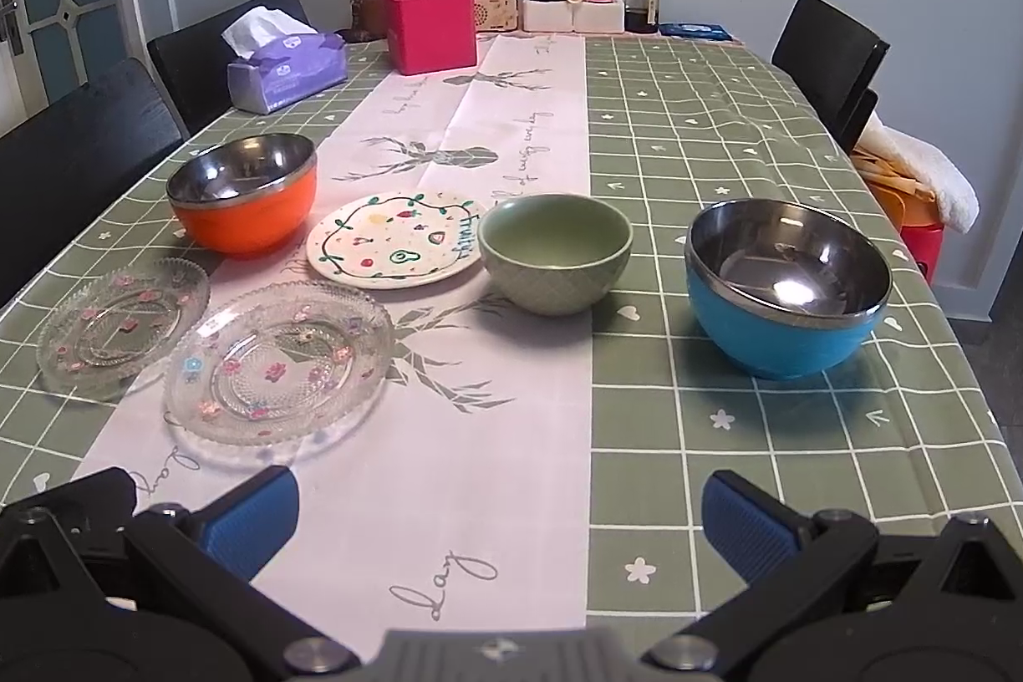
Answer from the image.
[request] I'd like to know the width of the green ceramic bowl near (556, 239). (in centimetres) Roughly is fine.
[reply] 9 cm.
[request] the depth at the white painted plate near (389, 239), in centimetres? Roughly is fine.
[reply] 48 cm.
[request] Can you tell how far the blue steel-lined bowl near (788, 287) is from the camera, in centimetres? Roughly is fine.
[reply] 36 cm.
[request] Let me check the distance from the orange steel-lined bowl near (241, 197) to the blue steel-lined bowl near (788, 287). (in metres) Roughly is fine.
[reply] 0.38 m.
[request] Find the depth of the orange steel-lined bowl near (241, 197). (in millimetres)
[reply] 419 mm.
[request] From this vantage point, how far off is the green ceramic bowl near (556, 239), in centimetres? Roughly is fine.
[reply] 43 cm.
